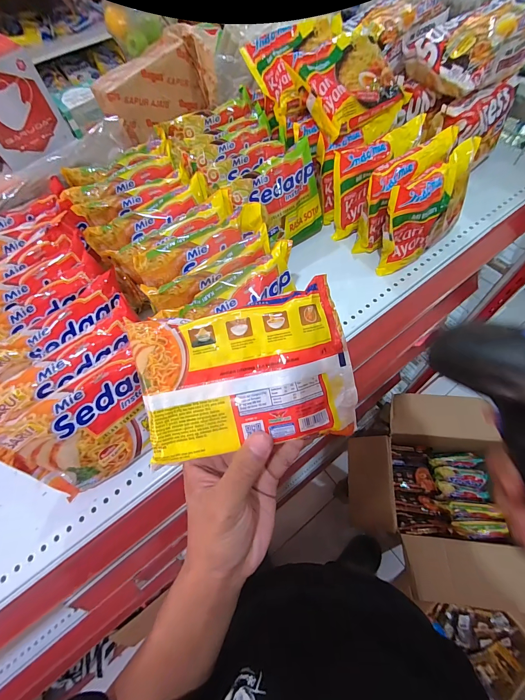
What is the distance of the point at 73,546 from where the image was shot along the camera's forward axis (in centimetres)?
27.7

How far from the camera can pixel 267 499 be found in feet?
0.796

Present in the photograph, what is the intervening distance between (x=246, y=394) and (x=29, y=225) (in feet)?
1.118

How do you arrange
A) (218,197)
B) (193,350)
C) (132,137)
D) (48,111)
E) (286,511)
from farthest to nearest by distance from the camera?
(286,511) > (48,111) > (132,137) > (218,197) > (193,350)

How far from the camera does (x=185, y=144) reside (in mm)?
408

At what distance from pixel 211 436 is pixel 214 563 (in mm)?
84

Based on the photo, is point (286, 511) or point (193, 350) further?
point (286, 511)

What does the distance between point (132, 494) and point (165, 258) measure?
23.5cm

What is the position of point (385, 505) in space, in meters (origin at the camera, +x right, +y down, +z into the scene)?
(0.304, 0.384, 0.759)

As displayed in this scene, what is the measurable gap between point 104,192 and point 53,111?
1.112 feet

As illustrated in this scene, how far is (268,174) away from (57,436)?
13.88 inches

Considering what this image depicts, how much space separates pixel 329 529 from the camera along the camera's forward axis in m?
1.276

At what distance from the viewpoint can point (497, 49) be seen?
36.7cm

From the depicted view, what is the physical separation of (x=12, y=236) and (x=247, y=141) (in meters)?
0.307

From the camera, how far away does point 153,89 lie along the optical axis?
0.438 meters

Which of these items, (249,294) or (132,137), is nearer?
(249,294)

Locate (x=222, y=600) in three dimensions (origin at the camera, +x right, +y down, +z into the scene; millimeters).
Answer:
(-29, 185, 227)

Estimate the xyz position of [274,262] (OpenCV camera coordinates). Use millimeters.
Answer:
(12, -85, 296)

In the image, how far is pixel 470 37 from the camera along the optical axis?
373 millimetres

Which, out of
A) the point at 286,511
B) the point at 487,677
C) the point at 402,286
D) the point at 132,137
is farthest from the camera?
the point at 286,511

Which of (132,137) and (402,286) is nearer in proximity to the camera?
(402,286)

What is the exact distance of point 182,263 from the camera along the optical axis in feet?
1.047

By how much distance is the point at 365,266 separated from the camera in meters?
0.407
